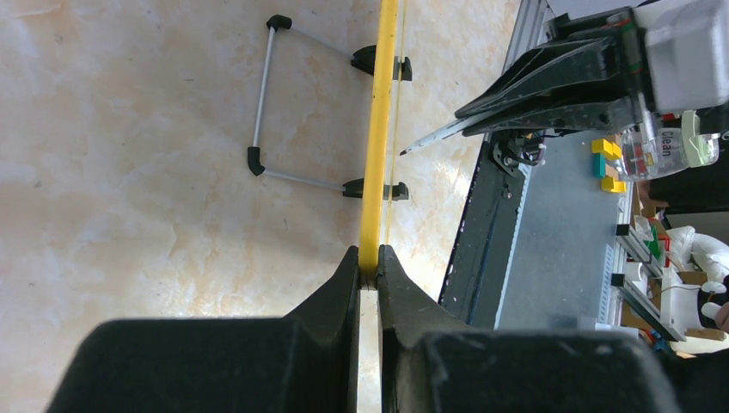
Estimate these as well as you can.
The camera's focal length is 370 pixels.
Operator: Please compute the straight-line distance between the point at [294, 206] and the point at [529, 246]. [metres]
Robot: About 0.429 m
Operator: what depth is the point at [646, 280] at
[metres]
Robot: About 0.948 m
Operator: Which is the far one, the point at [529, 246] or the point at [294, 206]?
Robot: The point at [529, 246]
Operator: The point at [161, 386] or the point at [66, 67], farther from camera?
Robot: The point at [66, 67]
Operator: Is the point at [9, 260] set back farther from the camera than the point at [118, 114]? Yes or no?
Robot: No
Operator: I want to know how far the point at [646, 280] is from the point at [161, 386]. [metres]
Robot: About 1.184 m
